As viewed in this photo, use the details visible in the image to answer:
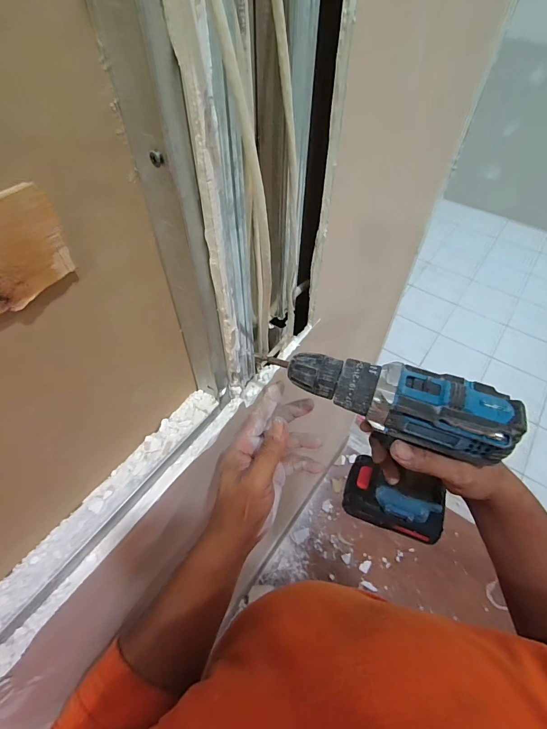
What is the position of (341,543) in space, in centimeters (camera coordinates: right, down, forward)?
(27.1, 71.4, 142.7)

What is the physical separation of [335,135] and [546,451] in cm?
193.4

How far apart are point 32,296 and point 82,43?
115mm

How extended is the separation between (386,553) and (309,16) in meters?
1.585

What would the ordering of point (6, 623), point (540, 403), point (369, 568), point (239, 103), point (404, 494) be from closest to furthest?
point (239, 103) < point (6, 623) < point (404, 494) < point (369, 568) < point (540, 403)

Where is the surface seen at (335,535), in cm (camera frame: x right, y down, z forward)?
(24.8, 68.6, 143.7)

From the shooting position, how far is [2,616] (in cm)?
25.9

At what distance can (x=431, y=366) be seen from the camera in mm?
2040

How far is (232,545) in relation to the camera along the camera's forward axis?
323 millimetres

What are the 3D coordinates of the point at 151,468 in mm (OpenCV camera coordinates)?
(-113, 96, 332)

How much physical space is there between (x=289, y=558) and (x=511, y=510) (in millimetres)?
1236

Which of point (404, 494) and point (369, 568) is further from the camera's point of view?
point (369, 568)

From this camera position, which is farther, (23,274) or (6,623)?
(6,623)

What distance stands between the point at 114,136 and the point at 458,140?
2.224ft

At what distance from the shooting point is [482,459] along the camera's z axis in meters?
0.297

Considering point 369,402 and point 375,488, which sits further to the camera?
point 375,488

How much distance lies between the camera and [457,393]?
29.0 cm

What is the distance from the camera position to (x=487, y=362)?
204.3 centimetres

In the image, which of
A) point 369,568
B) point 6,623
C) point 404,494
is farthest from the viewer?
point 369,568

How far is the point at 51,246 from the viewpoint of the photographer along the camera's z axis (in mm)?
179

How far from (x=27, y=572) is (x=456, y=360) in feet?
7.102

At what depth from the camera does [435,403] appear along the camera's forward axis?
0.945 feet

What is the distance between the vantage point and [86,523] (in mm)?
299
